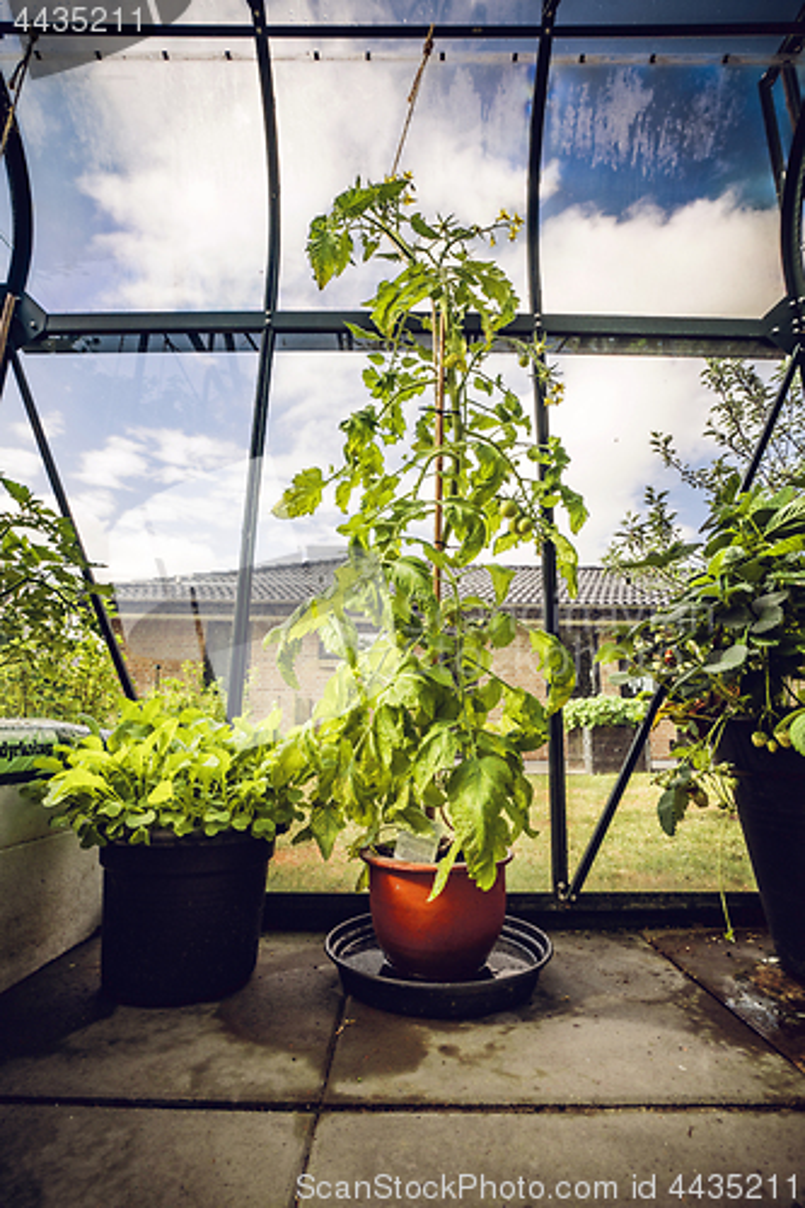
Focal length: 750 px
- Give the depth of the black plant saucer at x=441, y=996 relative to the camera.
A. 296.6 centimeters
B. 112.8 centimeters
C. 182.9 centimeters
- B.
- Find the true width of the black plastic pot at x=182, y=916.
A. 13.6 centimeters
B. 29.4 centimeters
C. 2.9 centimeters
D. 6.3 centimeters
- B.
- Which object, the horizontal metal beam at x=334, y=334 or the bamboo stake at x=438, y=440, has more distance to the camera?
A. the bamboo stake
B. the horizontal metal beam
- B.
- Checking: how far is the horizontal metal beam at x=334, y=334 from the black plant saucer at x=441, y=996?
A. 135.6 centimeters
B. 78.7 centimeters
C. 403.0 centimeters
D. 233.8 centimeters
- A.
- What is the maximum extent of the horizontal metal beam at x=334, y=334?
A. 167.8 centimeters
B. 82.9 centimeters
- A.
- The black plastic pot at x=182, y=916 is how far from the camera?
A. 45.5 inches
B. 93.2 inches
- A.
